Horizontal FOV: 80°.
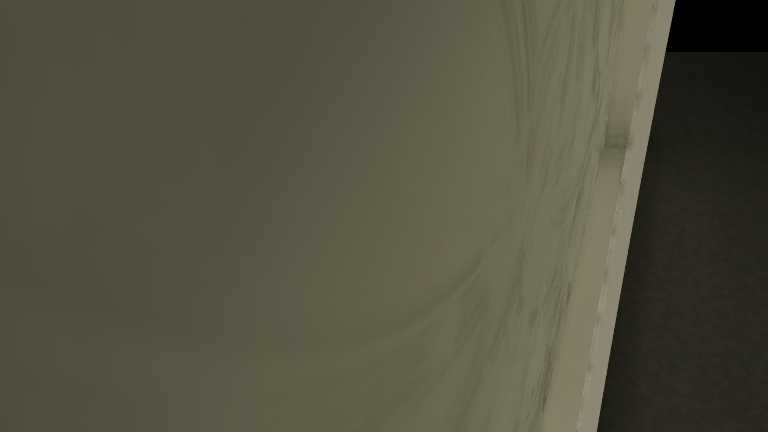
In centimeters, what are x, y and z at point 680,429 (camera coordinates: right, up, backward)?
(140.0, -100.8, -215.0)

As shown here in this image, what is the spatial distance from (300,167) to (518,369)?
1.115 metres

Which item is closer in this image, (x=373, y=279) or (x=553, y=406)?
(x=373, y=279)

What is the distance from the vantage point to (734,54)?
13.177 ft

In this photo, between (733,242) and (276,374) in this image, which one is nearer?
(276,374)

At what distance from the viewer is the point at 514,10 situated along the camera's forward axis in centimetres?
60.0

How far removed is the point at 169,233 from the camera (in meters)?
0.186

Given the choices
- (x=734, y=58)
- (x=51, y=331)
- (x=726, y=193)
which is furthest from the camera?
(x=734, y=58)

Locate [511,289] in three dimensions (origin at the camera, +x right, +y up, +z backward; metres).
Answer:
(0.256, -0.148, -0.915)

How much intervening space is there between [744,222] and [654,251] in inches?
23.13

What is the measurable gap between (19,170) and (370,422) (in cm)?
33.9

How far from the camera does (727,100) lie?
3.631 metres

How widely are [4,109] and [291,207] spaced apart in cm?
13.8

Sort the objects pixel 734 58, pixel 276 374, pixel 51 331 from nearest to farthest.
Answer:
pixel 51 331 < pixel 276 374 < pixel 734 58

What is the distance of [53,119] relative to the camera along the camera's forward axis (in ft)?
0.466

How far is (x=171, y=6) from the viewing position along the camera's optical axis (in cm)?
17.1

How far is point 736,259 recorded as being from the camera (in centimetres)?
267.8

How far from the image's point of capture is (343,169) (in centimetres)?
29.4

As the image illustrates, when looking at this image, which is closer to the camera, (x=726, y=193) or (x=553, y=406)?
(x=553, y=406)

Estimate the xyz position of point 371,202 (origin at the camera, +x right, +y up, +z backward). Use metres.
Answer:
(-0.009, 0.010, -0.334)

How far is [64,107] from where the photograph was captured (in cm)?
14.4

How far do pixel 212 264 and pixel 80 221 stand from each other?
0.063 metres

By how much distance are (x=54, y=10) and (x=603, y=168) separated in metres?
3.718
